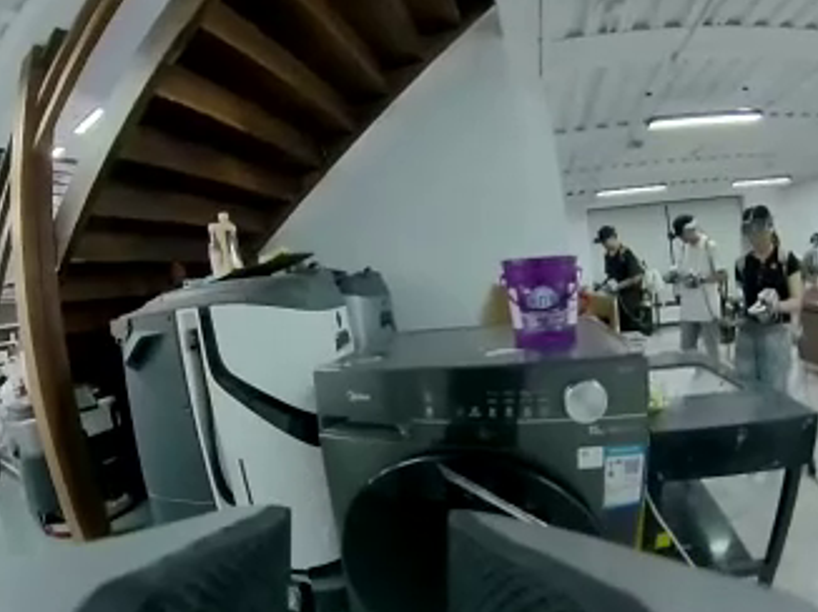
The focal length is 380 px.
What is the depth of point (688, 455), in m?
0.764
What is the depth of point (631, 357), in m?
0.498
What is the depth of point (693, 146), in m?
3.291
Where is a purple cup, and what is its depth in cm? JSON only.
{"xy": [543, 297], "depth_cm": 70.3}
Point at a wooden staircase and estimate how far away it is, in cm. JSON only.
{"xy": [242, 61], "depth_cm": 121.9}
